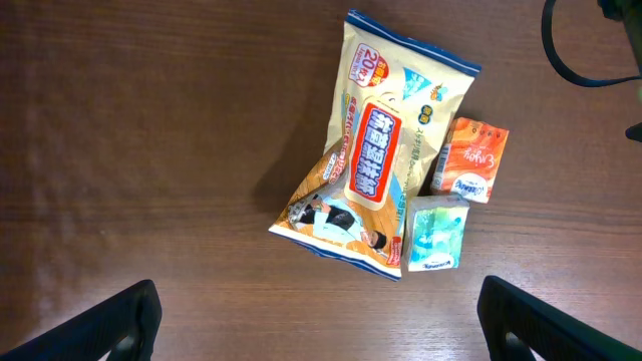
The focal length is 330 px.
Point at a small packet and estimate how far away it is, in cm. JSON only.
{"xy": [471, 153], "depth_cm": 31.3}
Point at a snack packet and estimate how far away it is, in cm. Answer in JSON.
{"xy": [404, 80], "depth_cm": 30.0}
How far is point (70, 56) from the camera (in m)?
0.303
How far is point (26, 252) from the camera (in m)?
0.316
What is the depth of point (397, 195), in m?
0.300
